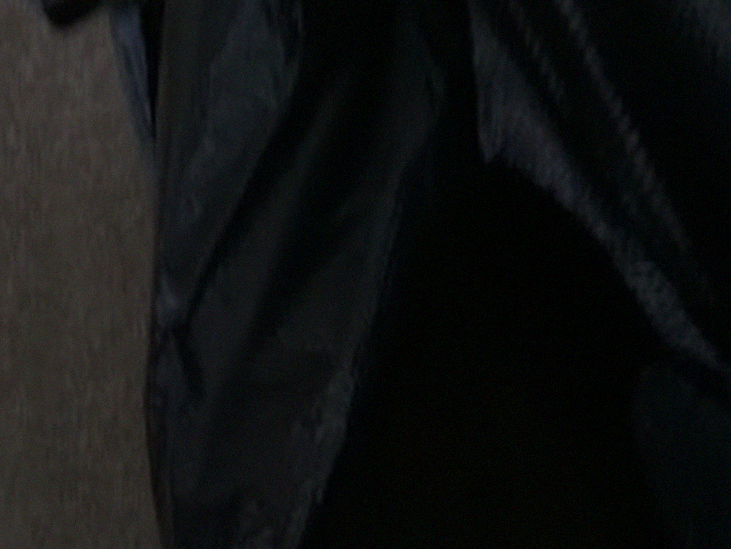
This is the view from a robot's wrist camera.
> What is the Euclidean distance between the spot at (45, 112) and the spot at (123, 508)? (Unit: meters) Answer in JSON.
{"answer_m": 0.163}
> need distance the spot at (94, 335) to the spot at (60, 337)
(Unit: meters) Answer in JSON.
{"answer_m": 0.016}
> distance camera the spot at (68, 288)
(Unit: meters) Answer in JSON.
{"answer_m": 0.397}
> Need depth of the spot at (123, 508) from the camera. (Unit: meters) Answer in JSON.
{"answer_m": 0.368}
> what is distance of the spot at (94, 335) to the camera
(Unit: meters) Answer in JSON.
{"answer_m": 0.392}
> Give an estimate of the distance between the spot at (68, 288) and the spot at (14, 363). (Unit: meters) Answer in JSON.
{"answer_m": 0.038}
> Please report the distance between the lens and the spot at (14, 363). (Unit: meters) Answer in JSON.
{"answer_m": 0.381}
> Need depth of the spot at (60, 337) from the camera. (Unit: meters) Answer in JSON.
{"answer_m": 0.389}
